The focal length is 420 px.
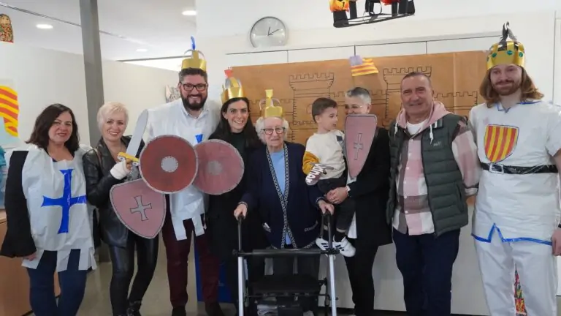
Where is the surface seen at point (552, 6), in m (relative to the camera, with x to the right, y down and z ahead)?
(2.11, -1.17, 3.26)

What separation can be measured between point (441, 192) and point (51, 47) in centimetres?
846

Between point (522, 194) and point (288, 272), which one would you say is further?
point (288, 272)

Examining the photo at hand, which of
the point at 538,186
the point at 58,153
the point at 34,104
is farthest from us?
the point at 34,104

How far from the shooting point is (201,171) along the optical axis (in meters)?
2.64

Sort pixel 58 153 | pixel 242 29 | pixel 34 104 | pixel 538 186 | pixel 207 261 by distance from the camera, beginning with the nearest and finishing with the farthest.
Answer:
1. pixel 538 186
2. pixel 58 153
3. pixel 207 261
4. pixel 242 29
5. pixel 34 104

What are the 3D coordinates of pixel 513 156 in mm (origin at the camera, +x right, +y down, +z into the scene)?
(1182, -6, 2143)

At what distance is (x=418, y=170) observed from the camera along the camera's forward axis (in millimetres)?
2334

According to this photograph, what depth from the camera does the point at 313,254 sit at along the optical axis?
233 centimetres

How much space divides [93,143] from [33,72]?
98 cm

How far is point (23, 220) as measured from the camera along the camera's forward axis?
241 cm

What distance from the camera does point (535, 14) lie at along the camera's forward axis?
3.28m

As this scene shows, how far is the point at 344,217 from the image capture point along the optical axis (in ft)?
8.53

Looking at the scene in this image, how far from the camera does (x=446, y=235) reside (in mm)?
2326

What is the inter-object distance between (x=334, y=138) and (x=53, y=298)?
1.98 m

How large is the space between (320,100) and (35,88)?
3454mm

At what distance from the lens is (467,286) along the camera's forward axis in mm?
3107

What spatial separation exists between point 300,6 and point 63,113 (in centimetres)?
218

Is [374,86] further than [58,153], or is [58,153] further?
[374,86]

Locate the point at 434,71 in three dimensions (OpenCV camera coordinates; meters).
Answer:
(1.12, -0.63, 3.08)

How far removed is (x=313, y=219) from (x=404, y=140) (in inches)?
29.2

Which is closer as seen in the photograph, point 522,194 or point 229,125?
point 522,194

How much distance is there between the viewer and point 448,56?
3.05 m
